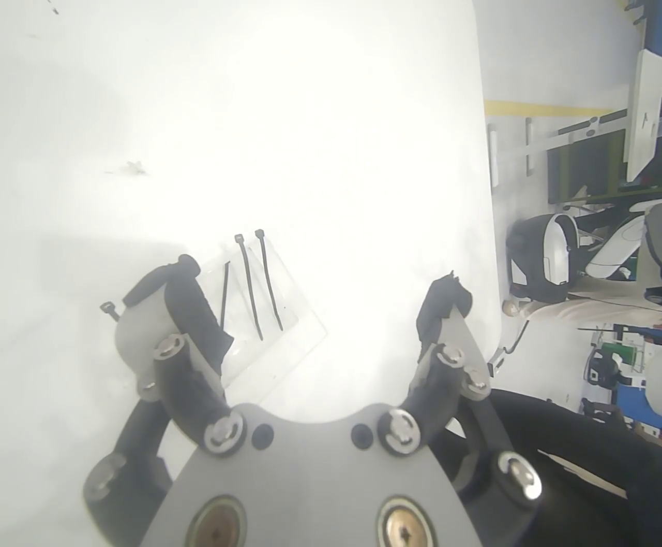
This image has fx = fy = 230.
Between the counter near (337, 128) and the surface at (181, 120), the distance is 13.8 cm.
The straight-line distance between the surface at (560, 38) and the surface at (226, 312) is 360.9 cm.
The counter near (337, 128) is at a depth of 22.8 cm.
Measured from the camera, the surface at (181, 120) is 15.9 cm away.
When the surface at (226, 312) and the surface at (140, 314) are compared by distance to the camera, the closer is the surface at (140, 314).
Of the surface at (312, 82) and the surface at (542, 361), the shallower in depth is the surface at (312, 82).
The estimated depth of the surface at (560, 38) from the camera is 205.9 cm.
